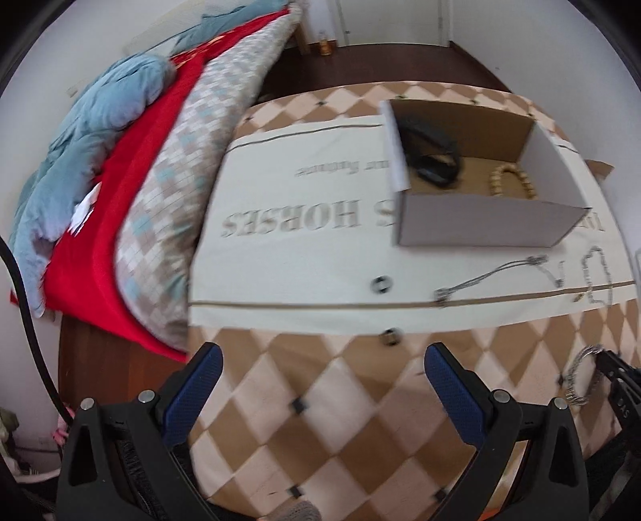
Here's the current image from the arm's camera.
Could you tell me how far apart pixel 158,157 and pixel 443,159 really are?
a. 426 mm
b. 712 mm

a

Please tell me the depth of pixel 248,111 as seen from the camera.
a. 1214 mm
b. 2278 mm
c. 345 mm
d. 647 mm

c

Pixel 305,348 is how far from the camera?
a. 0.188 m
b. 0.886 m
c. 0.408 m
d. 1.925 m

a

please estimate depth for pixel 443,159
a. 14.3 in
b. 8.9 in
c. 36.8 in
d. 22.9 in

b

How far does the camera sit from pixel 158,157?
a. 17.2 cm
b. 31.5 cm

b

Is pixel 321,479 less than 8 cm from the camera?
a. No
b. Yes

a

